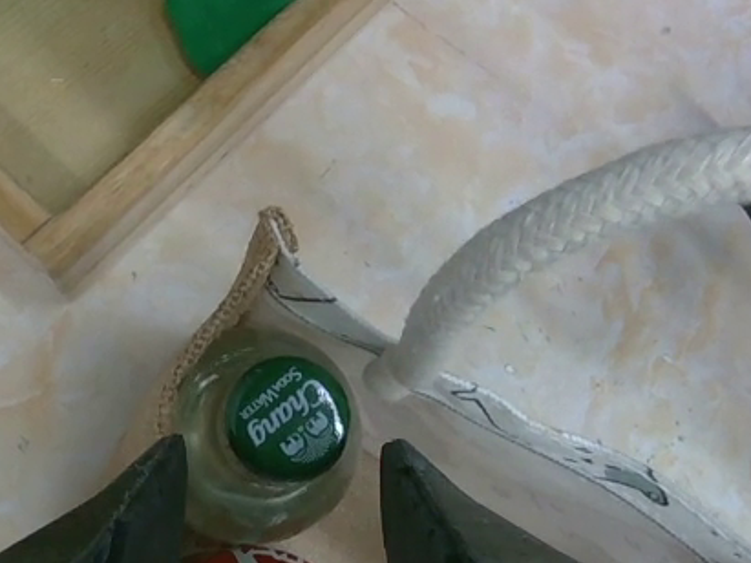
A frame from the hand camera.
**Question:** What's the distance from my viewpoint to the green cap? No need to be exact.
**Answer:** 0.15 m

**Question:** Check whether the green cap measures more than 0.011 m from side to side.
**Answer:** Yes

